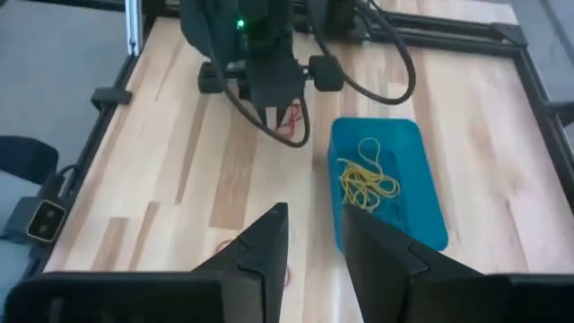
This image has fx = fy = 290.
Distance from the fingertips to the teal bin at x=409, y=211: 35 cm.
